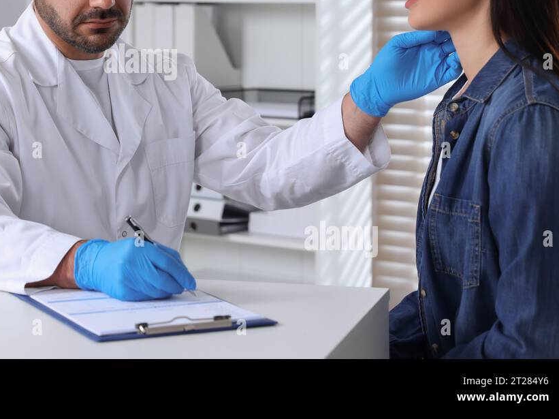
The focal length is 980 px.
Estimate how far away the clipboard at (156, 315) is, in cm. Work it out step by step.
Edges: (50, 315), (274, 320)
Real span ~ 26.4 cm
Span in the image = sqrt((274 - 50)**2 + (320 - 315)**2) = 224 px
Depth = focal length * real span / span in the image = 980 * 26.4 / 224 = 115.5 cm
